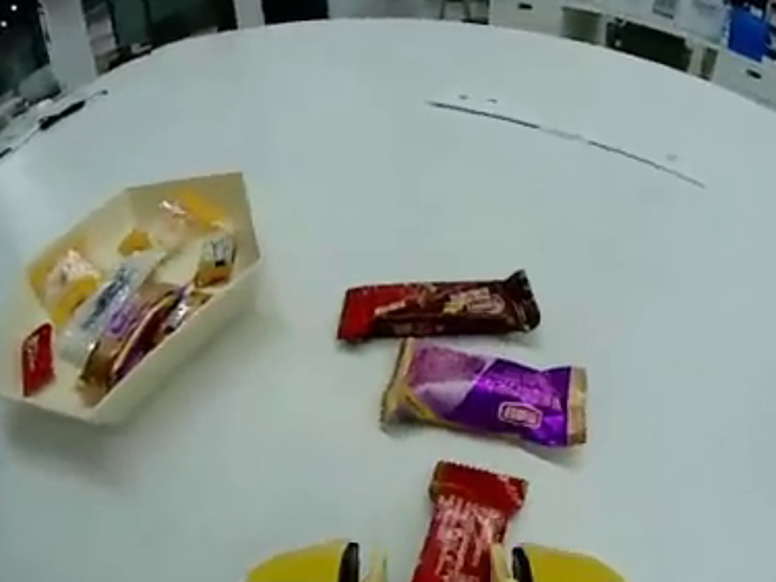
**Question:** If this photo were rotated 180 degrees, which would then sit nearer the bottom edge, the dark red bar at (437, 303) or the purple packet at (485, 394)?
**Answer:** the dark red bar

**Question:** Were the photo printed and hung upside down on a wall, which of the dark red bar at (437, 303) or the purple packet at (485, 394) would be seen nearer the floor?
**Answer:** the dark red bar

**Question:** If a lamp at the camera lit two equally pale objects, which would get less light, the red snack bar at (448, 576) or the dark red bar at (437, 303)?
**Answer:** the dark red bar

